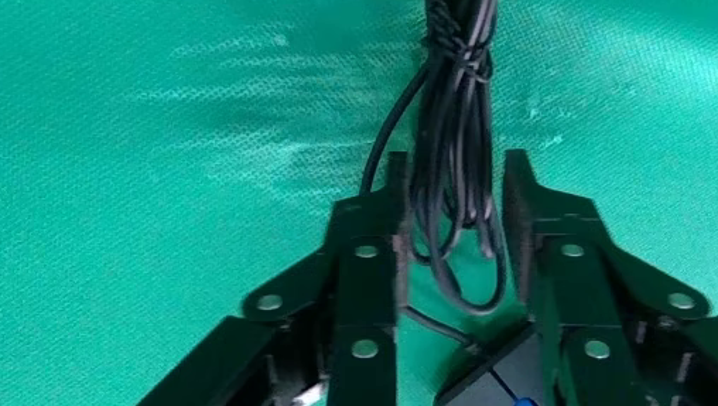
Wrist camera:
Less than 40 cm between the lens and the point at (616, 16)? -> Yes
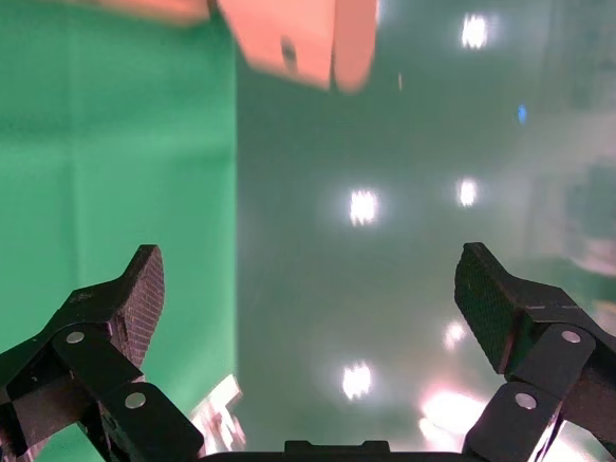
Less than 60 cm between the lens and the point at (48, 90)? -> Yes
